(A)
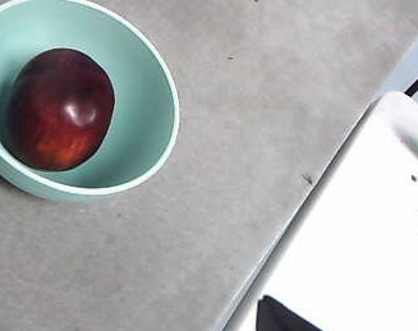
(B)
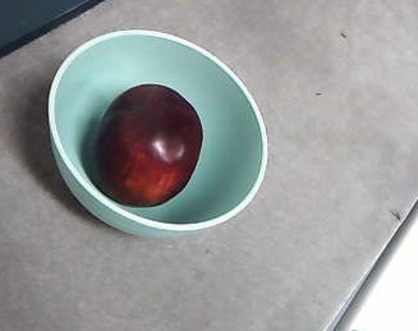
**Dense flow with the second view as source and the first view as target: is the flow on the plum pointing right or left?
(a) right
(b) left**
(b) left

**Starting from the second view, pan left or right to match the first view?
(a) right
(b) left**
(a) right

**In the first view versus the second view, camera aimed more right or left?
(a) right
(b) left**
(a) right

